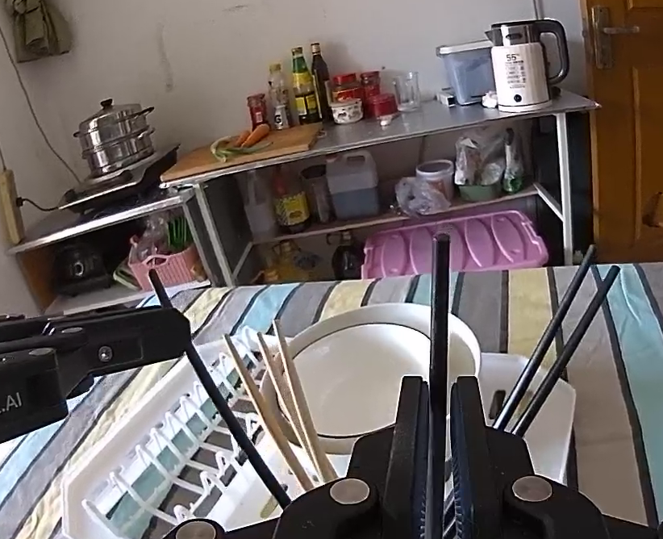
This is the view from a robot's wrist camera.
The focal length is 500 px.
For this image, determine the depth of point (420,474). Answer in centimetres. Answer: Roughly 8.5 cm
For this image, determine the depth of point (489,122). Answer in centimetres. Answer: Roughly 118.1 cm
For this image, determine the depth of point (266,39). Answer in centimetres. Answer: Roughly 156.3 cm
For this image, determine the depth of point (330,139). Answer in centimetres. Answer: Roughly 133.7 cm
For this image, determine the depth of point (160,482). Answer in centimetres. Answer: Roughly 37.5 cm
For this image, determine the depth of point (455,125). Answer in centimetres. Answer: Roughly 119.9 cm
